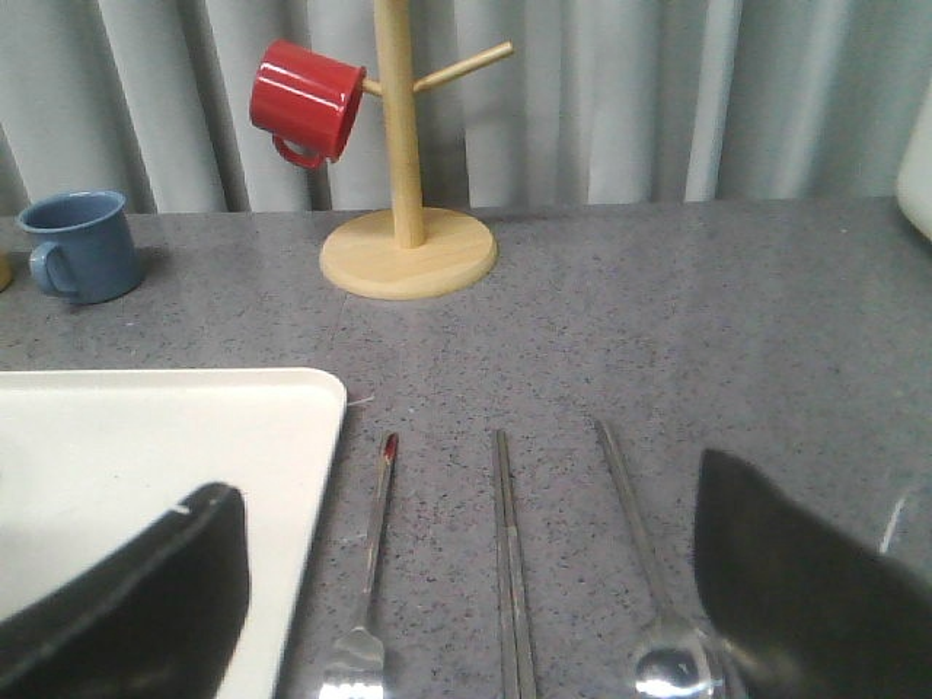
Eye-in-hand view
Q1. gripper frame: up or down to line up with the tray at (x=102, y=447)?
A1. down

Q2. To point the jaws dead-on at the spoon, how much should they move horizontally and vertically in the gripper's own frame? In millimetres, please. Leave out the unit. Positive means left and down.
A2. (-85, 161)

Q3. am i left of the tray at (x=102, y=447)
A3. no

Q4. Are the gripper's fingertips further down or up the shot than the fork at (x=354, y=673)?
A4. up

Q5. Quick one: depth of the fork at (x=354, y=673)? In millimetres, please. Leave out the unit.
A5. 299

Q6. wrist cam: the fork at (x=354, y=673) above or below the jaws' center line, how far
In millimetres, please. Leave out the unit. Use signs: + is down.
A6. 166

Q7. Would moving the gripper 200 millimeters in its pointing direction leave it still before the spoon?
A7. no

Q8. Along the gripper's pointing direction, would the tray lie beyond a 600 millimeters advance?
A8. no

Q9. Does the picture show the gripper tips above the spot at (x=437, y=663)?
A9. yes

